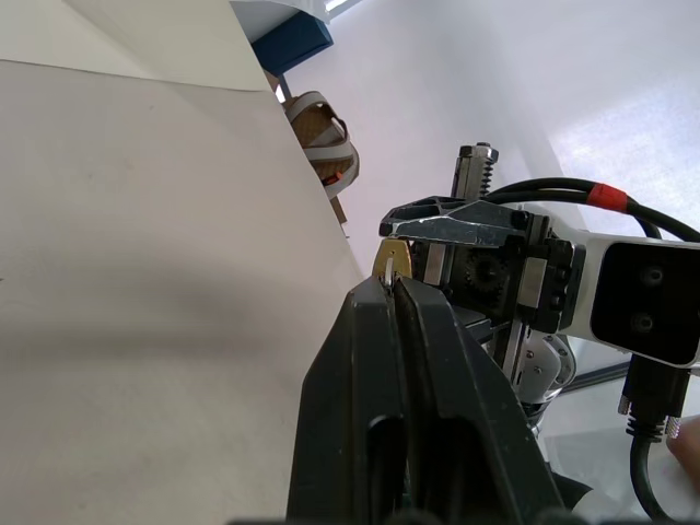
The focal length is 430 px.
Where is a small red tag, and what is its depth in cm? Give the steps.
Location: (606, 197)
Opposite edges: (589, 192), (627, 202)
Size in pixels = sqrt((627 - 589)**2 + (202 - 192)**2) = 39 px
Physical size ~ 1.5 cm
Distance from the camera = focal length * physical size / size in pixels = 430 * 1.5 / 39 = 16.5 cm
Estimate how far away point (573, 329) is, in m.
0.162
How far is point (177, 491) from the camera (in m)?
0.243
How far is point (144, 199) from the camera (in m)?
0.316
